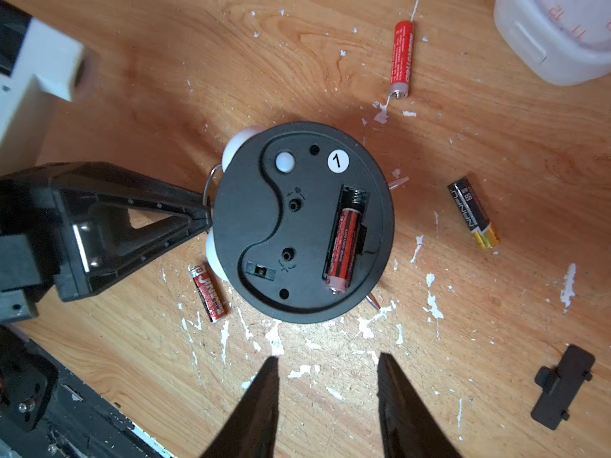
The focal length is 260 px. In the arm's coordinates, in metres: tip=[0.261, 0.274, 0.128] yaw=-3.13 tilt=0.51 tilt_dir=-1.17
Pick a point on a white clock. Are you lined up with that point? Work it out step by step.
White clock: at (586, 36)
Going straight down, the gripper lands at: (353, 314)
Gap right in the image ≈ 0.133 m
Gap up in the image ≈ 0.153 m
Image right, in the arm's axes = (cos(yaw), sin(yaw)) = (cos(-3.13), sin(-3.13)) = (-1.000, -0.012)
Image up, in the arm's axes = (-sin(yaw), cos(yaw)) = (0.012, -1.000)
Move = gap right * image right + gap up * image up = 0.133 * (-1.000, -0.012) + 0.153 * (0.012, -1.000) = (-0.131, -0.155) m
Target = tip + move = (0.261, 0.274) + (-0.131, -0.155) = (0.130, 0.119) m
Distance to move = sqrt((-0.131)^2 + (-0.155)^2) = 0.203 m
Lined up (within 0.02 m)? 0.203 >= 0.02, so no
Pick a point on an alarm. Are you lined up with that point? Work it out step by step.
Alarm: at (289, 221)
Going straight down, the gripper lands at: (353, 314)
Gap right in the image ≈ -0.041 m
Gap up in the image ≈ 0.051 m
Image right, in the arm's axes = (cos(yaw), sin(yaw)) = (cos(-3.13), sin(-3.13)) = (-1.000, -0.012)
Image up, in the arm's axes = (-sin(yaw), cos(yaw)) = (0.012, -1.000)
Move = gap right * image right + gap up * image up = -0.041 * (-1.000, -0.012) + 0.051 * (0.012, -1.000) = (0.042, -0.051) m
Target = tip + move = (0.261, 0.274) + (0.042, -0.051) = (0.303, 0.223) m
Distance to move = sqrt(0.042^2 + (-0.051)^2) = 0.066 m
Lined up (within 0.02 m)? 0.066 >= 0.02, so no
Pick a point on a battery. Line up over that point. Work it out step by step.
Battery: at (342, 247)
Going straight down, the gripper lands at: (353, 314)
Gap right in the image ≈ -0.007 m
Gap up in the image ≈ 0.038 m
Image right, in the arm's axes = (cos(yaw), sin(yaw)) = (cos(-3.13), sin(-3.13)) = (-1.000, -0.012)
Image up, in the arm's axes = (-sin(yaw), cos(yaw)) = (0.012, -1.000)
Move = gap right * image right + gap up * image up = -0.007 * (-1.000, -0.012) + 0.038 * (0.012, -1.000) = (0.007, -0.038) m
Target = tip + move = (0.261, 0.274) + (0.007, -0.038) = (0.268, 0.236) m
Distance to move = sqrt(0.007^2 + (-0.038)^2) = 0.039 m
Lined up already (within 0.02 m)? 0.039 >= 0.02, so no
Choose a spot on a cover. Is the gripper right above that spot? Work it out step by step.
Cover: at (563, 389)
Going straight down, the gripper lands at: (353, 314)
Gap right in the image ≈ 0.140 m
Gap up in the image ≈ -0.056 m
Image right, in the arm's axes = (cos(yaw), sin(yaw)) = (cos(-3.13), sin(-3.13)) = (-1.000, -0.012)
Image up, in the arm's axes = (-sin(yaw), cos(yaw)) = (0.012, -1.000)
Move = gap right * image right + gap up * image up = 0.140 * (-1.000, -0.012) + (-0.056) * (0.012, -1.000) = (-0.141, 0.054) m
Target = tip + move = (0.261, 0.274) + (-0.141, 0.054) = (0.120, 0.328) m
Distance to move = sqrt((-0.141)^2 + 0.054^2) = 0.151 m
Lined up (within 0.02 m)? 0.151 >= 0.02, so no
